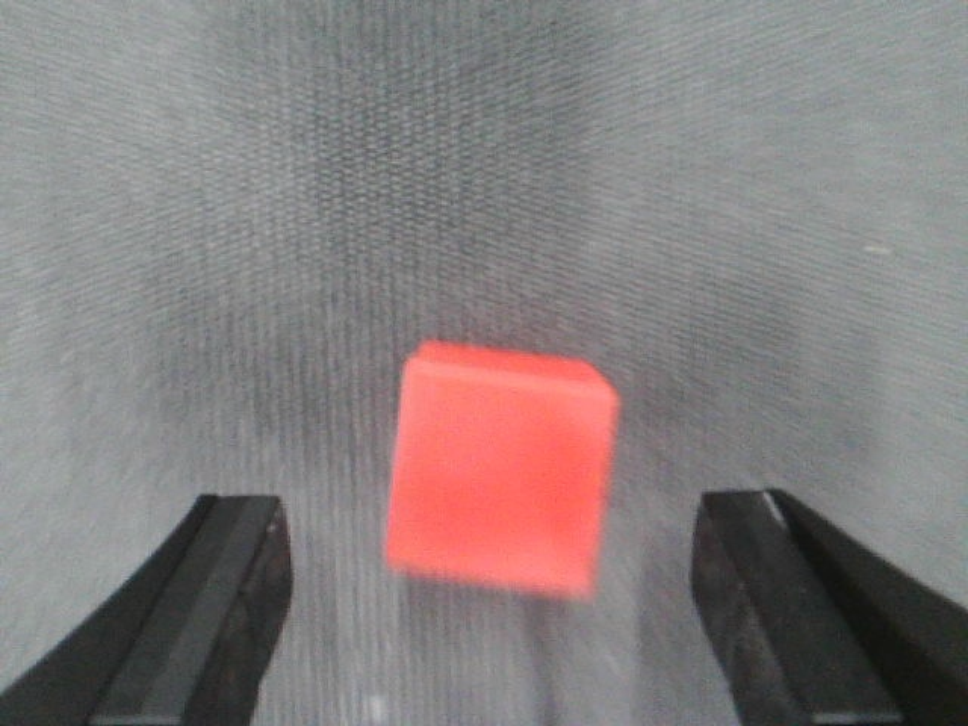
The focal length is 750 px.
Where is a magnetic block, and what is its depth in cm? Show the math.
Position in the image: (501, 469)
Endpoints: (393, 455), (608, 482)
Apparent span = √((608 − 393)² + (482 − 455)²) = 217 px
Physical span ≈ 3.5 cm
Depth = focal length × physical span ÷ apparent span = 750 × 3.5 ÷ 217 = 12.1 cm
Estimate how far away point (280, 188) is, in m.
0.15
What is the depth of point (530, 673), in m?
0.16
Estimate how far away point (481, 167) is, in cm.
15.2
